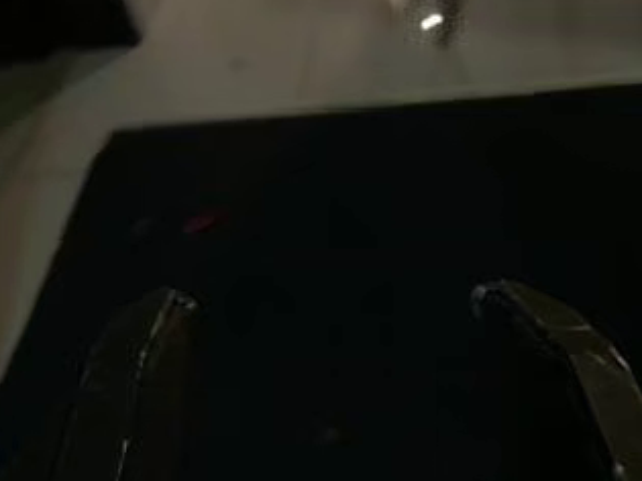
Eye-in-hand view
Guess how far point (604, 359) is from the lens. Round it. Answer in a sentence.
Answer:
The depth of point (604, 359) is 9 centimetres.
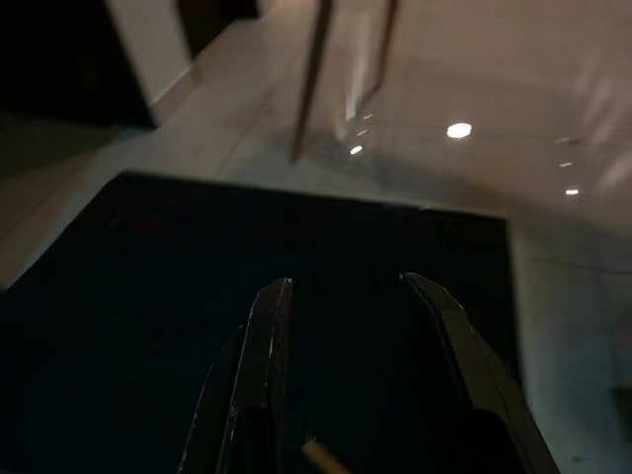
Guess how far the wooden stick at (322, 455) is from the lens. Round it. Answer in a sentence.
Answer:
The depth of the wooden stick at (322, 455) is 73 centimetres.
